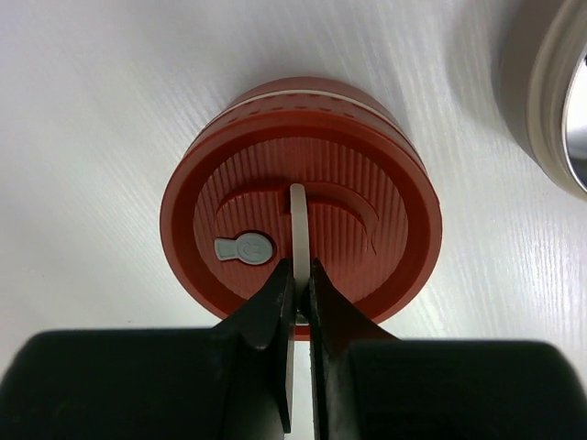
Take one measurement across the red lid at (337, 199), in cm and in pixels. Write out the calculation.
Real span ≈ 10.1 cm
Opposite edges: (164, 194), (438, 203)
Span in the image = sqrt((438 - 164)^2 + (203 - 194)^2) = 274 px
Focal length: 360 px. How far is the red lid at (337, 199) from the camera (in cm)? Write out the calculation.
Distance = focal length * real span / span in the image = 360 * 10.1 / 274 = 13.3 cm
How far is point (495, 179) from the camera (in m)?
0.188
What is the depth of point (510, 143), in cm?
17.7
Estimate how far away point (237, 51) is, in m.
0.162
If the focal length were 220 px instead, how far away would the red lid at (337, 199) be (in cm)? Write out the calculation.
Distance = focal length * real span / span in the image = 220 * 10.1 / 274 = 8.1 cm
